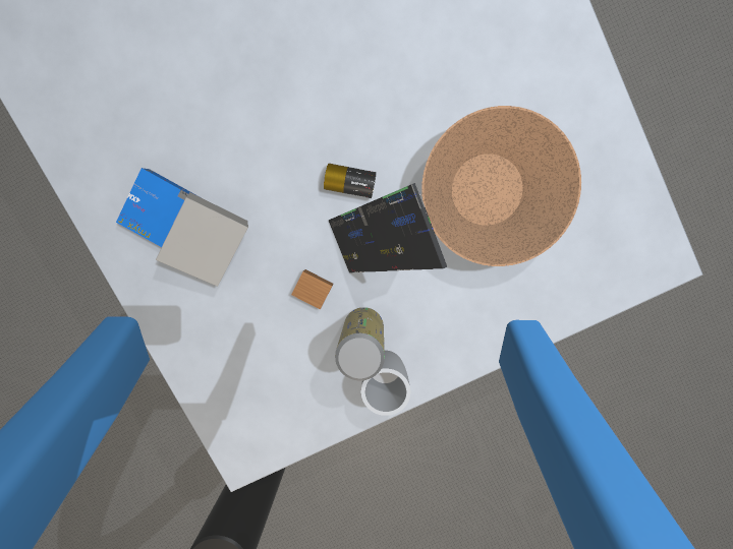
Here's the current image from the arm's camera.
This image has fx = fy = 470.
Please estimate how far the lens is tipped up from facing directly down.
9 degrees
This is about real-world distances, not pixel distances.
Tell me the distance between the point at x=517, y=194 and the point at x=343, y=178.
22.1 centimeters
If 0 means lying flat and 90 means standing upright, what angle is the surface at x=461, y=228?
58 degrees
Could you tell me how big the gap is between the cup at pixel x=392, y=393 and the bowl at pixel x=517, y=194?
15.3 centimeters
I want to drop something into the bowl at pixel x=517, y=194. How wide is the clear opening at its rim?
17.2 centimeters
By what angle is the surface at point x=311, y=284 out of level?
0 degrees
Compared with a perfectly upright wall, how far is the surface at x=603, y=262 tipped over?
90 degrees
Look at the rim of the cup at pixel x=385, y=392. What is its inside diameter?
4.9 centimeters
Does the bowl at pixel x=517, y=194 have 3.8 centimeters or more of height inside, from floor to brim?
yes
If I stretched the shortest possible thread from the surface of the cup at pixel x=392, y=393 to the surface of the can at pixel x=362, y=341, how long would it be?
1.0 centimeters
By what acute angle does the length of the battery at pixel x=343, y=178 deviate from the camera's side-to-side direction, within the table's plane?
11 degrees
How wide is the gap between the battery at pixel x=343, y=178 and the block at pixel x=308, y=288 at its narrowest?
10.7 centimeters
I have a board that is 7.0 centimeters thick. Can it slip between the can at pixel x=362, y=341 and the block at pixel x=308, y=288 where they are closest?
no
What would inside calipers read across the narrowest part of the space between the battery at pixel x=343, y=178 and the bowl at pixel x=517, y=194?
6.8 centimeters
